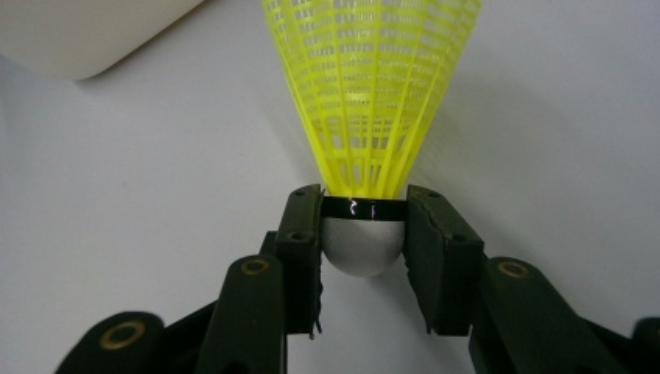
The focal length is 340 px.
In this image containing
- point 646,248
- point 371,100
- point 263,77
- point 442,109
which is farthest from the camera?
point 263,77

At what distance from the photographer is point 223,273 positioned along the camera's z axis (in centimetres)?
14.0

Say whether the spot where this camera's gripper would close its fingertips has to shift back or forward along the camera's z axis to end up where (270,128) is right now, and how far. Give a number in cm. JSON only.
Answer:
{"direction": "forward", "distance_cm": 4.3}

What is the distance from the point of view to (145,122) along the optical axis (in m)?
0.17

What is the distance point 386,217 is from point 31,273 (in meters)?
0.18

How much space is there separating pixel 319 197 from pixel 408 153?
2.6 centimetres

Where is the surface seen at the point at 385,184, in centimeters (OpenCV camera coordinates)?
(1.4, -0.1, 8.7)

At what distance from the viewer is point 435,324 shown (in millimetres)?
74

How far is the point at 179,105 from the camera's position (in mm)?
172

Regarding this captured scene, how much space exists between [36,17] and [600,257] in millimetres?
238

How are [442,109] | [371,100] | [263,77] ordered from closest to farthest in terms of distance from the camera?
[371,100] → [442,109] → [263,77]

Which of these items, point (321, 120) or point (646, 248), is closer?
point (321, 120)

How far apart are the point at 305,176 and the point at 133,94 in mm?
114

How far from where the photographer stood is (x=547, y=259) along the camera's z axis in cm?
11.3

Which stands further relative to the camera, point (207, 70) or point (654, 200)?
point (207, 70)

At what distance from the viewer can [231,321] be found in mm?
54

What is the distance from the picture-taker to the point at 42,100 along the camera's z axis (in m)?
0.20

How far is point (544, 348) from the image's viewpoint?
1.92 inches

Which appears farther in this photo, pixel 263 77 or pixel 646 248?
pixel 263 77

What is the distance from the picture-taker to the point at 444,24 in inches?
3.06

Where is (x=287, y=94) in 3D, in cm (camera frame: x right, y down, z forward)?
(-2.0, -4.3, 15.8)

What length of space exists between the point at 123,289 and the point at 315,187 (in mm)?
109

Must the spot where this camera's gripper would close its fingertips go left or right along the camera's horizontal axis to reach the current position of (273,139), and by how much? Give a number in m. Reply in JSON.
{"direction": "left", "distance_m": 0.034}

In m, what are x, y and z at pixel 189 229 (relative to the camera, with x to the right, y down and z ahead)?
(-0.062, 0.019, 0.150)

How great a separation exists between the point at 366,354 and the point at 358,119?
3.26 inches

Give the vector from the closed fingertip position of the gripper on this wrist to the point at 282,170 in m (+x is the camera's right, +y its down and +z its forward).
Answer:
(-0.029, -0.014, 0.035)

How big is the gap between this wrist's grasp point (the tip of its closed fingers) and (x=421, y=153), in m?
0.04
